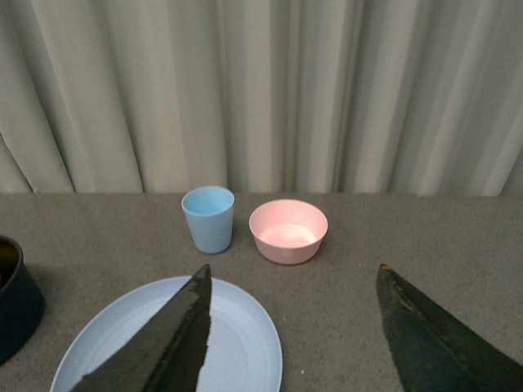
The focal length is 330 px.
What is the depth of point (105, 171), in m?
0.63
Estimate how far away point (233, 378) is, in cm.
33.3
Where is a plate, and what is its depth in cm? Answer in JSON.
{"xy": [237, 343], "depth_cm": 36.6}
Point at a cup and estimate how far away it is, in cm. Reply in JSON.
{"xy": [208, 219], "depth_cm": 45.6}
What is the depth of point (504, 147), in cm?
59.3
